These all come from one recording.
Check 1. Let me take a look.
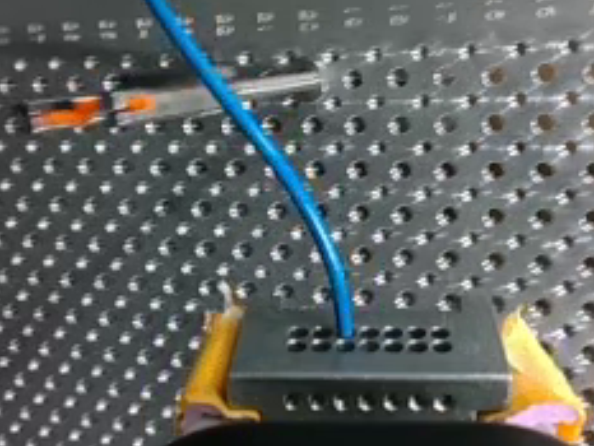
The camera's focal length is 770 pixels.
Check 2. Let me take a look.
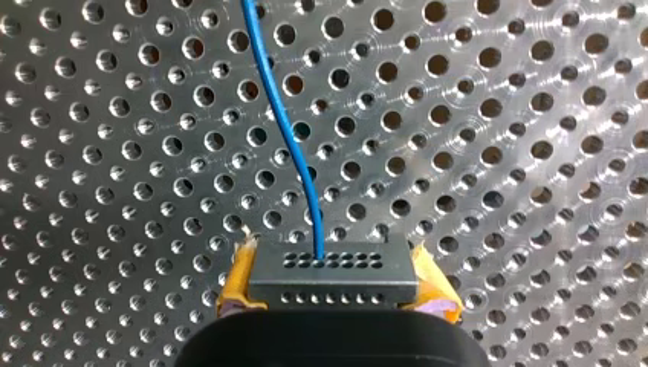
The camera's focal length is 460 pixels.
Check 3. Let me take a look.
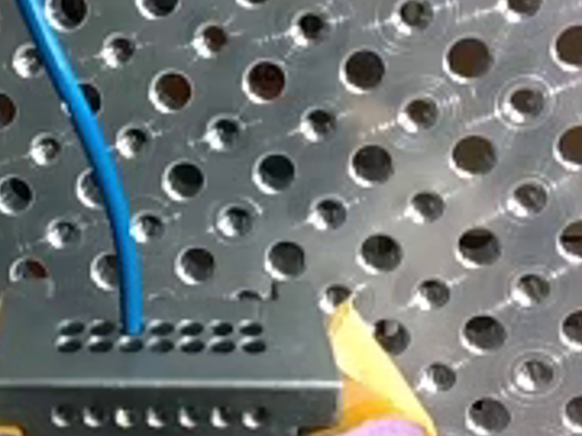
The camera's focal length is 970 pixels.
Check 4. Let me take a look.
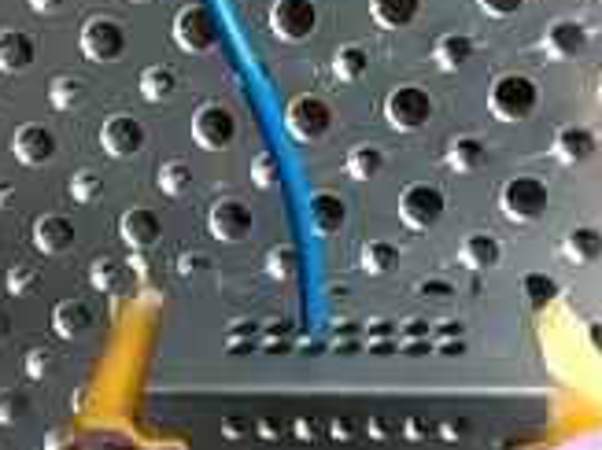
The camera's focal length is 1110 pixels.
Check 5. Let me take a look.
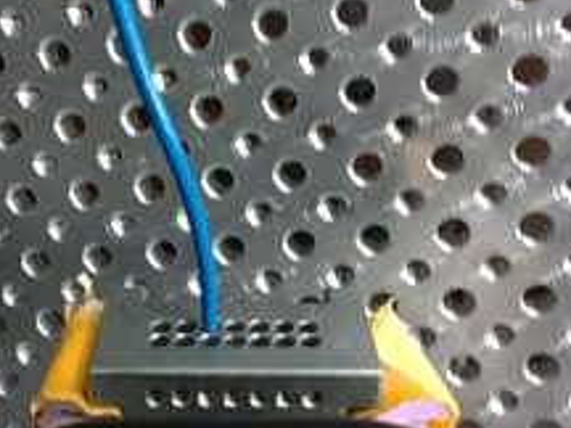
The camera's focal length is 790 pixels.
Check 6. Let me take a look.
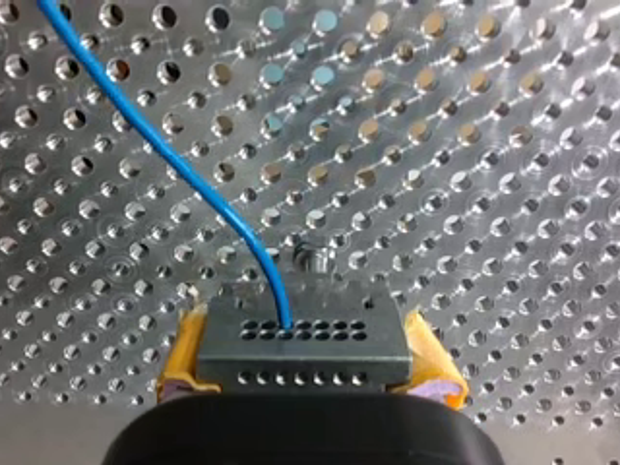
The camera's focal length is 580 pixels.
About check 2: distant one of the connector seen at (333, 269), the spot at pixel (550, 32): the spot at pixel (550, 32)
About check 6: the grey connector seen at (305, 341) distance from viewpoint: 12.5 centimetres
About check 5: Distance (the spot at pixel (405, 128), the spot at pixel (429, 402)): 10.1 centimetres
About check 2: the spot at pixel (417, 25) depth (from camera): 18.3 centimetres
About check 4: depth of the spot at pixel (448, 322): 12.9 centimetres
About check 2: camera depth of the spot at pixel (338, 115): 19.9 centimetres
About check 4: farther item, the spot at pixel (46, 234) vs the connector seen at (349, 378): the spot at pixel (46, 234)
